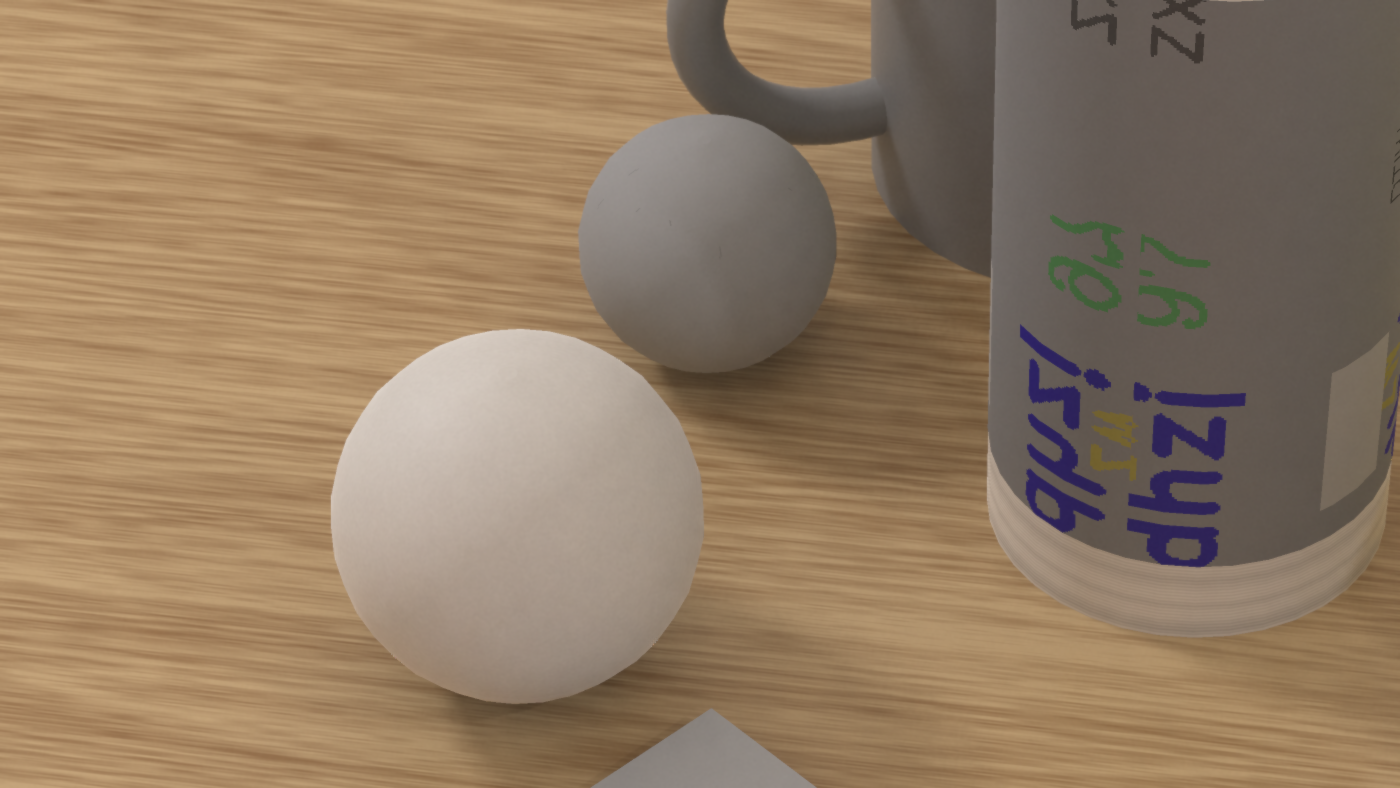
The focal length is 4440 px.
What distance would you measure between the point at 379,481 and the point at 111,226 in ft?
0.463

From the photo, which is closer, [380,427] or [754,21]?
[380,427]

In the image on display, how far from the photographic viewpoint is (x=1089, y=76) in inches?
24.80

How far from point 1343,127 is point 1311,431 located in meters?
0.057

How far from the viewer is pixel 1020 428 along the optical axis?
26.98 inches

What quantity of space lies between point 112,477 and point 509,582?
106 millimetres

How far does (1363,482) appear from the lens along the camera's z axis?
686 mm

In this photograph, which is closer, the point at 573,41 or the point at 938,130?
the point at 938,130

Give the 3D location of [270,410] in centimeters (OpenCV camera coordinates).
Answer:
(-7.1, 0.3, 73.9)

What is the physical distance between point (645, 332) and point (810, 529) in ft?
0.141

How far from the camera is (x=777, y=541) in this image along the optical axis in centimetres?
71.1

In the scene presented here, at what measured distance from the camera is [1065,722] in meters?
0.678

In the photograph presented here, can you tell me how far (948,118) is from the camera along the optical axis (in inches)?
29.32

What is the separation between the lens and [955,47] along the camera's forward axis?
0.734 meters

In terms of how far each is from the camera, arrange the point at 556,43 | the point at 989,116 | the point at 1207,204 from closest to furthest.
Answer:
the point at 1207,204 → the point at 989,116 → the point at 556,43

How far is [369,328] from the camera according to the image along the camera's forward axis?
2.474ft

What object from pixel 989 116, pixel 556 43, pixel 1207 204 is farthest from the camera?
pixel 556 43

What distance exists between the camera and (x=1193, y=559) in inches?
26.79

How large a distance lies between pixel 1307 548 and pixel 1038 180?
0.078 meters

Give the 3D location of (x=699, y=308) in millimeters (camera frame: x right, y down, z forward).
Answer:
(0, -14, 717)

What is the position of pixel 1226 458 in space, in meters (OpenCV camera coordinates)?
(0.079, 0.010, 0.667)

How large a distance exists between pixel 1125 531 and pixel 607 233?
102 mm
